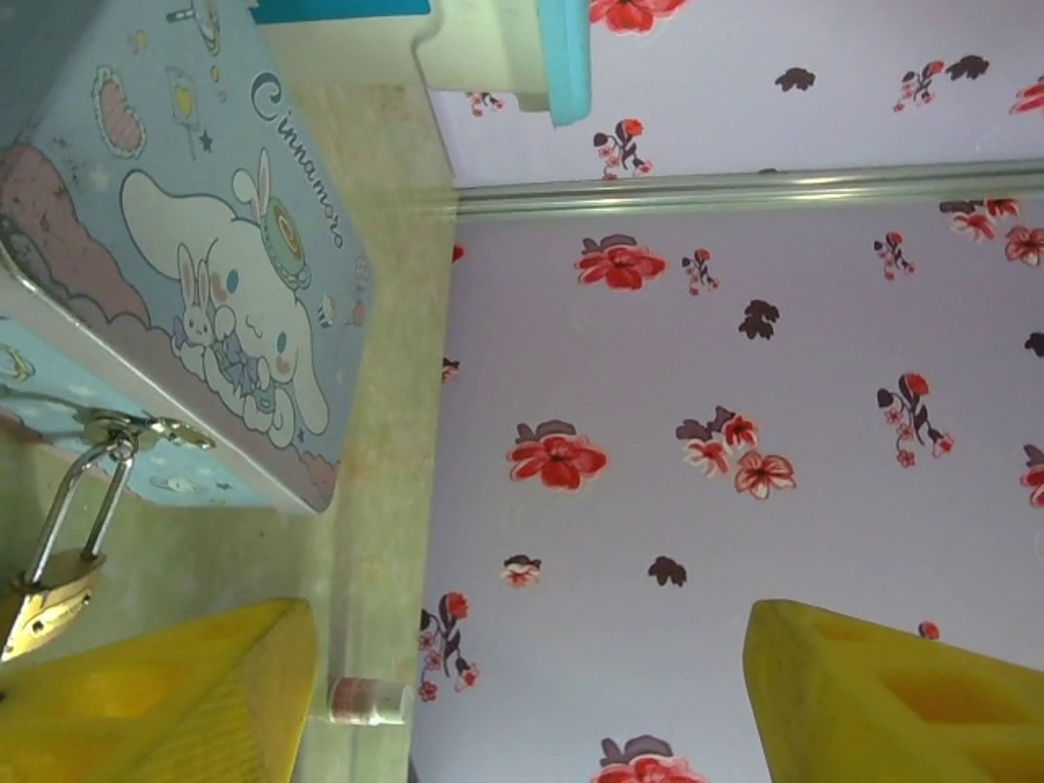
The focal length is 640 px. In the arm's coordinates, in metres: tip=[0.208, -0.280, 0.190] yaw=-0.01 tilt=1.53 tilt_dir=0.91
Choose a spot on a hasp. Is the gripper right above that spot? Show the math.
Hasp: at (149, 428)
Spot straight below the gripper: left of the picture
Error right in the picture: about 0.068 m
Error up in the picture: about 0.053 m
Picture right, in the arm's axes = (cos(yaw), sin(yaw)) = (cos(-0.01), sin(-0.01)) = (1.000, -0.010)
Picture up, in the arm's axes = (-sin(yaw), cos(yaw)) = (0.010, 1.000)
Move = error right * picture right + error up * picture up = 0.068 * (1.000, -0.010) + 0.053 * (0.010, 1.000) = (0.069, 0.052) m
Target = tip + move = (0.208, -0.280) + (0.069, 0.052) = (0.277, -0.228) m
Distance to move = sqrt(0.069^2 + 0.052^2) = 0.086 m
Lined up (within 0.02 m)? 0.086 >= 0.02, so no
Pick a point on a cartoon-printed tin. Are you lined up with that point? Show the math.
Cartoon-printed tin: at (196, 296)
Spot straight below the gripper: left of the picture
Error right in the picture: about 0.047 m
Error up in the picture: about 0.084 m
Picture right, in the arm's axes = (cos(yaw), sin(yaw)) = (cos(-0.01), sin(-0.01)) = (1.000, -0.010)
Picture up, in the arm's axes = (-sin(yaw), cos(yaw)) = (0.010, 1.000)
Move = error right * picture right + error up * picture up = 0.047 * (1.000, -0.010) + 0.084 * (0.010, 1.000) = (0.048, 0.084) m
Target = tip + move = (0.208, -0.280) + (0.048, 0.084) = (0.256, -0.196) m
Distance to move = sqrt(0.048^2 + 0.084^2) = 0.097 m
Lined up (within 0.02 m)? 0.097 >= 0.02, so no
